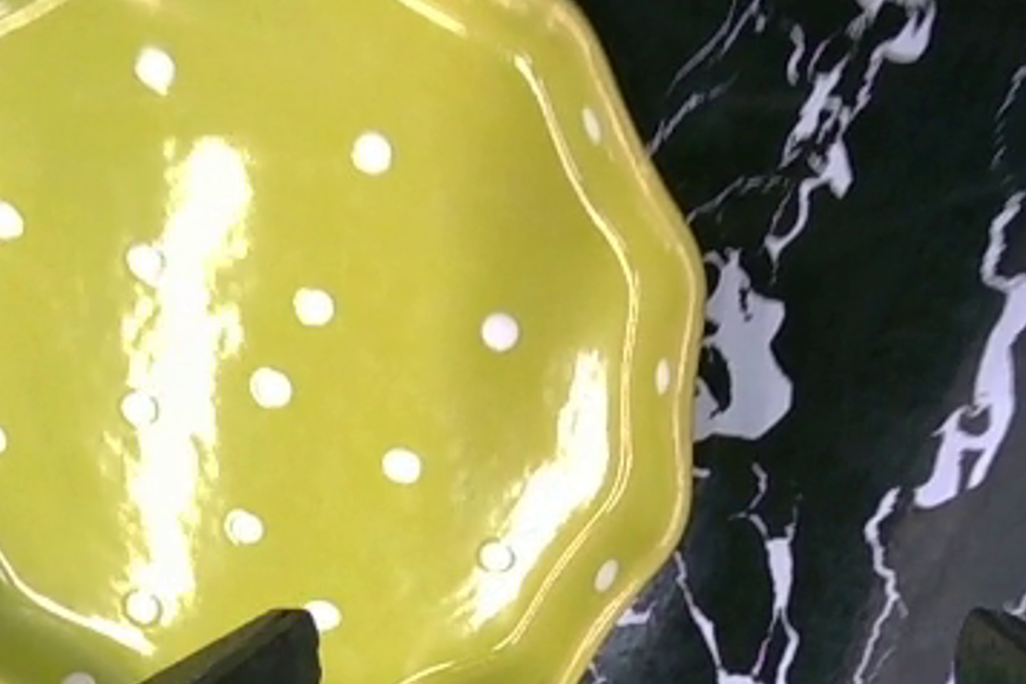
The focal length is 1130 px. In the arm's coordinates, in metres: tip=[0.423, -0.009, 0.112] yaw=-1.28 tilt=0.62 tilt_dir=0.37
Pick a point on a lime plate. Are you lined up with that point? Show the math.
Lime plate: pixel (228, 260)
Spot straight below the gripper: (661, 486)
Gap right in the picture ≈ -0.090 m
Gap up in the picture ≈ 0.046 m
Picture right, in the arm's axes = (cos(yaw), sin(yaw)) = (cos(-1.28), sin(-1.28)) = (0.287, -0.958)
Picture up, in the arm's axes = (-sin(yaw), cos(yaw)) = (0.958, 0.287)
Move = gap right * picture right + gap up * picture up = -0.090 * (0.287, -0.958) + 0.046 * (0.958, 0.287) = (0.018, 0.099) m
New position = tip + move = (0.423, -0.009) + (0.018, 0.099) = (0.441, 0.090) m
Length of the move = sqrt(0.018^2 + 0.099^2) = 0.101 m
Lined up (within 0.02 m)? 0.101 >= 0.02, so no
